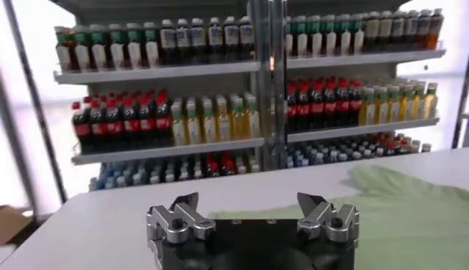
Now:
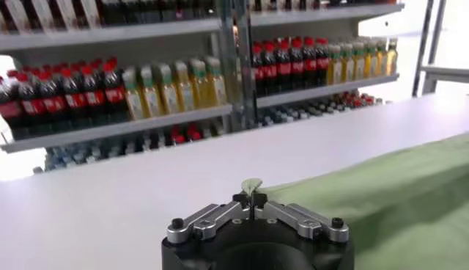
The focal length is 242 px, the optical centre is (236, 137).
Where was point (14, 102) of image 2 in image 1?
[85, 124]
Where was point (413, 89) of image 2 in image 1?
[454, 138]
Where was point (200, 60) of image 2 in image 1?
[239, 96]
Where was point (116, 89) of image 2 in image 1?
[165, 118]
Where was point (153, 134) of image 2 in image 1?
[191, 158]
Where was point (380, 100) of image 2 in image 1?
[417, 142]
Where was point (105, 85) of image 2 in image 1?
[155, 114]
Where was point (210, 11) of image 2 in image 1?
[251, 54]
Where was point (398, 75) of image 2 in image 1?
[437, 119]
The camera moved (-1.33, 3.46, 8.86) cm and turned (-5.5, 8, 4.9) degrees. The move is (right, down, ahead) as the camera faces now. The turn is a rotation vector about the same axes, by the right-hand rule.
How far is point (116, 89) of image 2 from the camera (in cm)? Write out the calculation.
In image 1: (165, 118)
Lens distortion: small
With the camera's turn undone = (165, 118) rotated by (5.5, -8, -4.9) degrees = (123, 101)
Disparity in y = 101 − 89 = 12 px
Pixels from centre = 101 − 137 = -36 px
Depth = (focal length × move down − pixels from centre × move ahead) / disparity = (242 × 3.46 − (-36) × 8.86) / 12 = (837.32 − (-318.96)) / 12 = 1156.28 / 12 = 96.4 cm
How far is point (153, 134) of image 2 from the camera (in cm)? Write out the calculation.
In image 1: (191, 158)
Lens distortion: small
With the camera's turn undone = (191, 158) rotated by (5.5, -8, -4.9) degrees = (156, 140)
Disparity in y = 140 − 134 = 6 px, too small to triangulate
Depth by eye ≈ 126.4 cm
